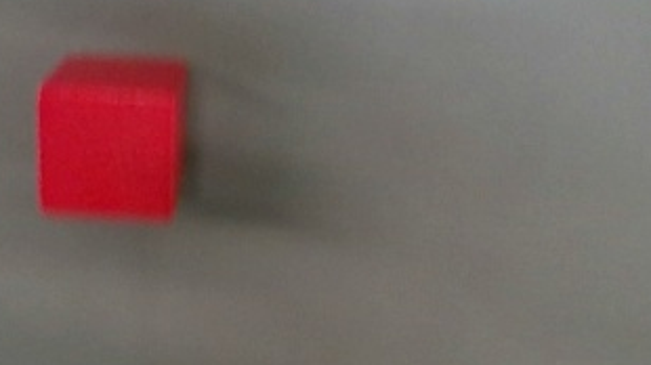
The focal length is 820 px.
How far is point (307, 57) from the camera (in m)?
0.322
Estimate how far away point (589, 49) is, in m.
0.317
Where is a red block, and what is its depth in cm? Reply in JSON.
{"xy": [108, 112], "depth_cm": 28.1}
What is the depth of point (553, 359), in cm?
35.8
